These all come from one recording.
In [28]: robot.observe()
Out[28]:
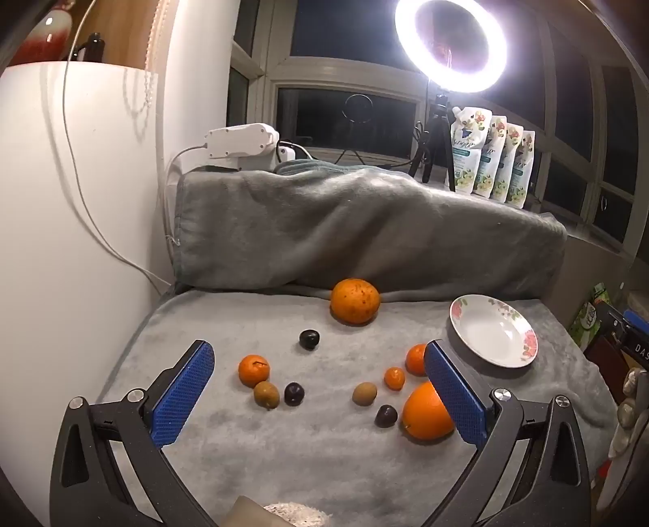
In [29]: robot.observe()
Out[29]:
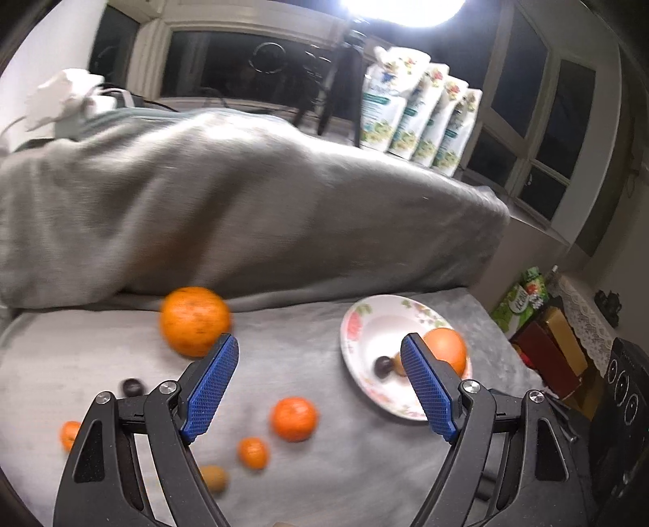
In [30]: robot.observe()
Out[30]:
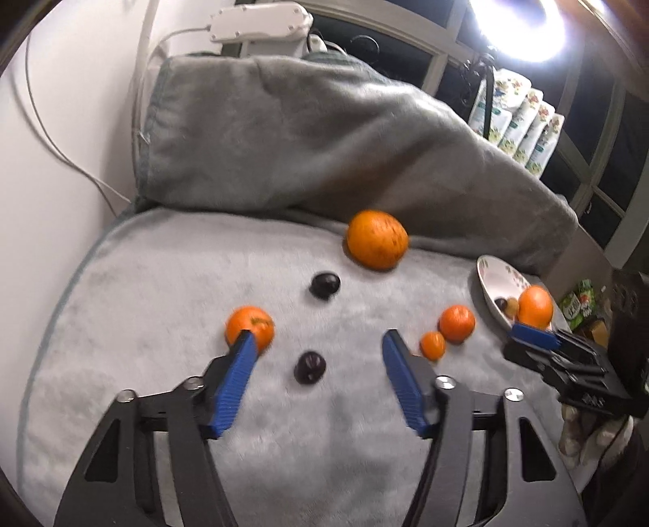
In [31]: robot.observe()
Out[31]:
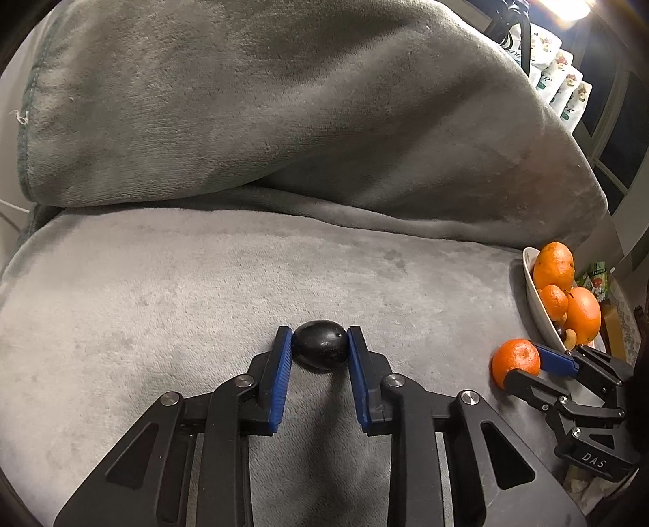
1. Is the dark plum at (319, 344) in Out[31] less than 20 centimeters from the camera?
Yes
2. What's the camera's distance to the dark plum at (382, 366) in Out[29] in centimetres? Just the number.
25.1
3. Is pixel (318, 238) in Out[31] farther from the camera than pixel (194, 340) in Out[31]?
Yes
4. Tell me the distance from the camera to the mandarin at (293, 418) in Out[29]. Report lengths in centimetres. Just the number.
17.8
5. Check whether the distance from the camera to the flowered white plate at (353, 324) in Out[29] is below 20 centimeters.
No
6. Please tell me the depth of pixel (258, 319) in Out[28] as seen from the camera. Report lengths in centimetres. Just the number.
36.1
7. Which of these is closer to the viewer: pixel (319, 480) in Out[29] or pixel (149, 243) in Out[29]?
pixel (319, 480) in Out[29]
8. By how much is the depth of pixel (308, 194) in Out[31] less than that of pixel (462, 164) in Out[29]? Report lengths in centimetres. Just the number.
99.3
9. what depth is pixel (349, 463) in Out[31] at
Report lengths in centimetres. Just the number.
9.1
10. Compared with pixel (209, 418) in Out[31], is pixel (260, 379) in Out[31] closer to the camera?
No
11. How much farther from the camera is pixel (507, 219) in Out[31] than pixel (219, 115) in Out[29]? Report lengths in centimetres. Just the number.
6.0
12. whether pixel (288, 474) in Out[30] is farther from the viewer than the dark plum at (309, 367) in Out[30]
No
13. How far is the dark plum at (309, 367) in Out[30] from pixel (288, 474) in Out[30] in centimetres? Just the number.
7.9
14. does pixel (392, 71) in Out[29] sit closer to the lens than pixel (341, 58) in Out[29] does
No
